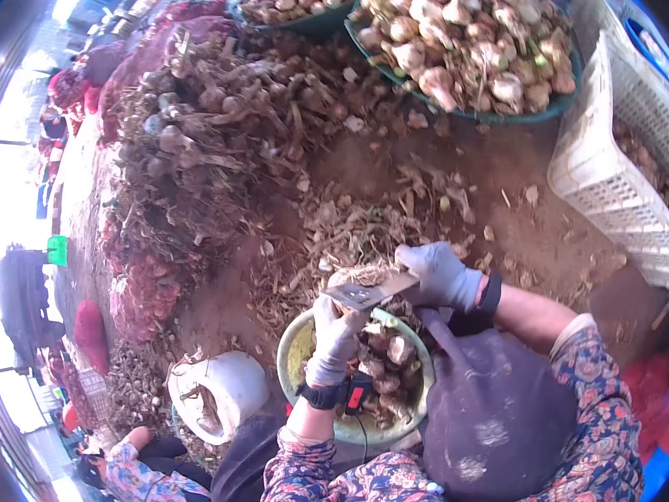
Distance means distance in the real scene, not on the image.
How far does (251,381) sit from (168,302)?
0.42 metres

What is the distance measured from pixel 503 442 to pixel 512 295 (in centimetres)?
23.7

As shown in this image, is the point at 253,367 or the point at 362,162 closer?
the point at 362,162

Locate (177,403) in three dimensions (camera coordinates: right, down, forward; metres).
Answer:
(-0.491, 0.469, 0.586)

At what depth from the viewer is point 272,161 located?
54.7 centimetres

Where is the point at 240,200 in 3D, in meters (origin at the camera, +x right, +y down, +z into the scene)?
(-0.237, -0.128, 0.615)

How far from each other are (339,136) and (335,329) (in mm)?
486

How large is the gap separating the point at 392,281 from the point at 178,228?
2.021ft

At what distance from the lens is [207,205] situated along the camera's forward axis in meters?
0.56

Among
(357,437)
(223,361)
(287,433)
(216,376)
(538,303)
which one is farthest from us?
(223,361)

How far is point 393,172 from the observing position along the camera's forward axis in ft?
1.83

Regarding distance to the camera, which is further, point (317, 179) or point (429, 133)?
point (317, 179)

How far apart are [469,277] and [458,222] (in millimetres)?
247

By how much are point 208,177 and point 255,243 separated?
25.3 cm

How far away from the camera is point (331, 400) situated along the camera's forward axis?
31.2 cm

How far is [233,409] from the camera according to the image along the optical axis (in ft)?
1.77

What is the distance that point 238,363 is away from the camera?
67.6cm

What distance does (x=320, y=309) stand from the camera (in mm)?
326

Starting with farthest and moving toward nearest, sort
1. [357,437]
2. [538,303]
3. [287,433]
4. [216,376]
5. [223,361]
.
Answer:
[223,361], [216,376], [357,437], [287,433], [538,303]

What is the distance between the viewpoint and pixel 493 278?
30.2 cm

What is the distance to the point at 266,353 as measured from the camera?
709 millimetres

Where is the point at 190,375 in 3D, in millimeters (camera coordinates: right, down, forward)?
(-374, 317, 532)

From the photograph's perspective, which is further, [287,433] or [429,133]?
[429,133]
